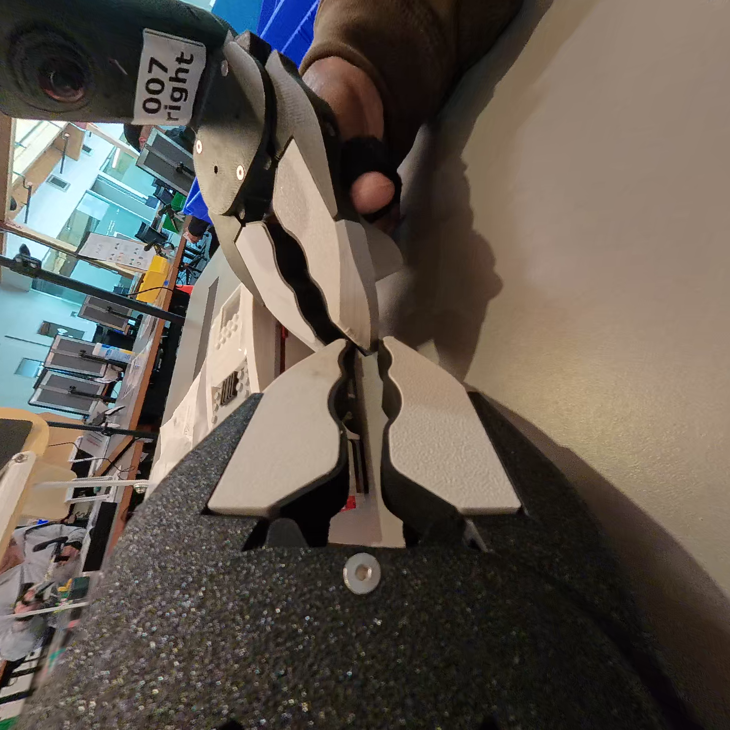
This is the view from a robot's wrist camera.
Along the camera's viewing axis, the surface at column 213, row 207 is 0.164 metres out.
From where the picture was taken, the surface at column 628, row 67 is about 0.145 metres away.
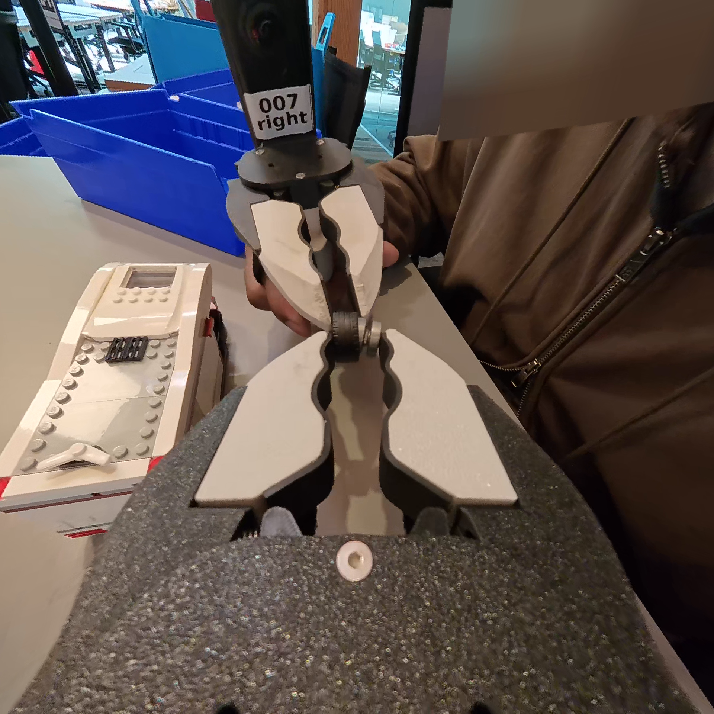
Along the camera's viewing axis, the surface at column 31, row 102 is 0.343 metres out.
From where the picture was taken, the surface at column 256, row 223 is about 0.163 metres away.
